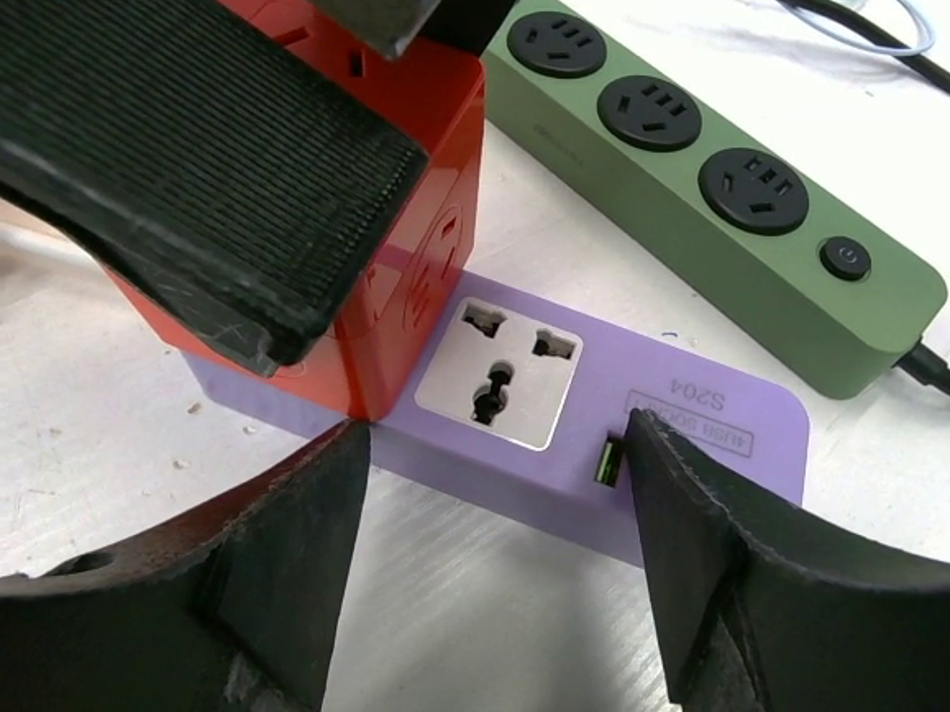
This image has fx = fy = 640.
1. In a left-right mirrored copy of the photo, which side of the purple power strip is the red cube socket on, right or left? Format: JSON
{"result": "right"}
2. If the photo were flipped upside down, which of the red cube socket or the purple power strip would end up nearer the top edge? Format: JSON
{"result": "the purple power strip"}
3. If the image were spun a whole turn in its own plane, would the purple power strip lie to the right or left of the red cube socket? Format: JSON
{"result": "right"}
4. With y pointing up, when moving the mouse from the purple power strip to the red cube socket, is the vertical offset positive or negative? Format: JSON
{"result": "positive"}
